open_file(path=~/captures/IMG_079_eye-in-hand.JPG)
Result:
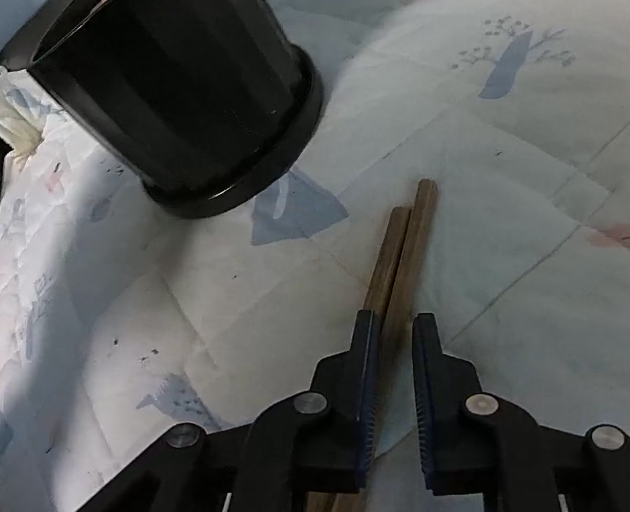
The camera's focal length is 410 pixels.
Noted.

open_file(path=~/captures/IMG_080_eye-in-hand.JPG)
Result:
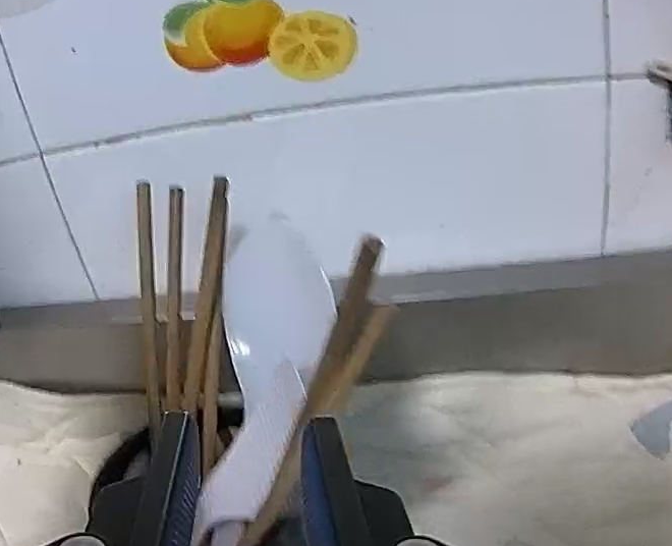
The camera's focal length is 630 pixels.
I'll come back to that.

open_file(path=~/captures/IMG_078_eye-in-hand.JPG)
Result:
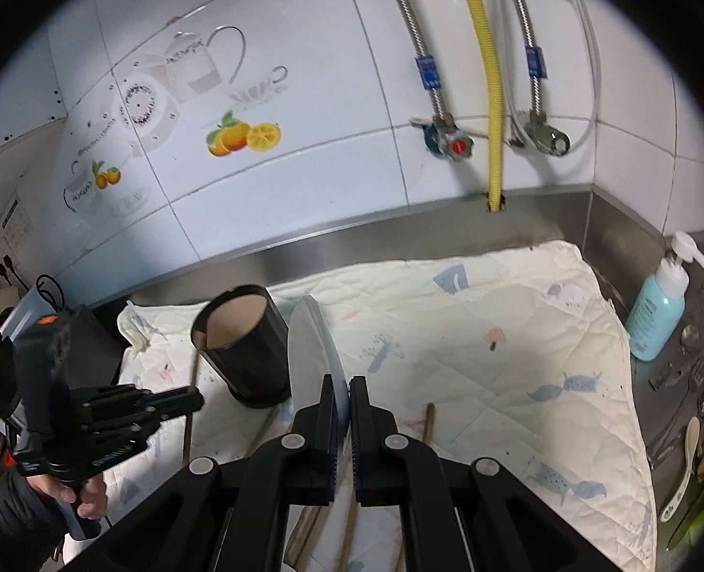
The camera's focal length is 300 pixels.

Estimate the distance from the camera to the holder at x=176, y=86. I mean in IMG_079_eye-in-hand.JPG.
The depth is 13.7 centimetres.
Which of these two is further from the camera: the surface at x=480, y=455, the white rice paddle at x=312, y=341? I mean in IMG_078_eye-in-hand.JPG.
The surface at x=480, y=455 is the more distant one.
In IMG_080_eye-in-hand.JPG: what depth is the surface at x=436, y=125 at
Roughly 32.4 centimetres.
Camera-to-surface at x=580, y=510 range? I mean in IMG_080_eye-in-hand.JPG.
Maybe 33.4 centimetres.
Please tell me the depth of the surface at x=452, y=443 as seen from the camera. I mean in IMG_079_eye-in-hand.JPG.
7.1 centimetres or so.
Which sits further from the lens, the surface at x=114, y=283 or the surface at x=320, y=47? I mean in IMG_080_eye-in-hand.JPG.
It would be the surface at x=114, y=283.
